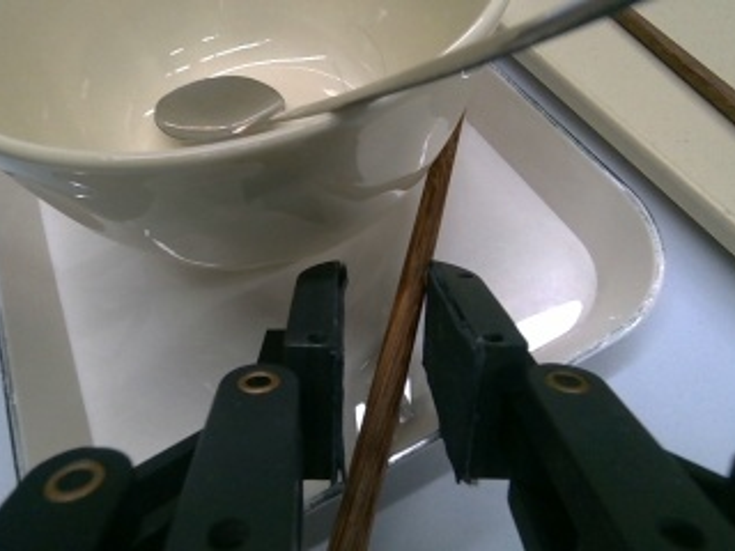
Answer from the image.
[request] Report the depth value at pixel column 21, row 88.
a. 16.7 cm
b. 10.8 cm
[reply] b
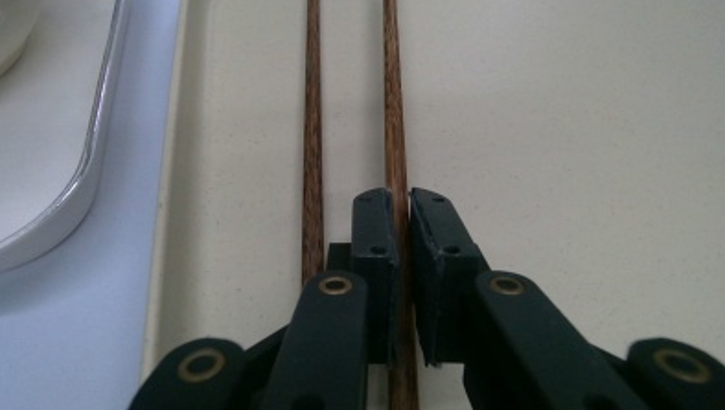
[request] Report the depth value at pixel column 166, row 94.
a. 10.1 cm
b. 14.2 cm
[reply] b
